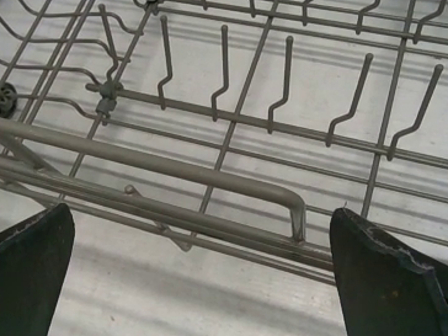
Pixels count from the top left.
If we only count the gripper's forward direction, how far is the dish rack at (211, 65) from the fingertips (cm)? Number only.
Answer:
26.0
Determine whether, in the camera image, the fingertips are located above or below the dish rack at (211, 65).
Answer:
below
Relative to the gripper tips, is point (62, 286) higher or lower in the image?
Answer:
lower
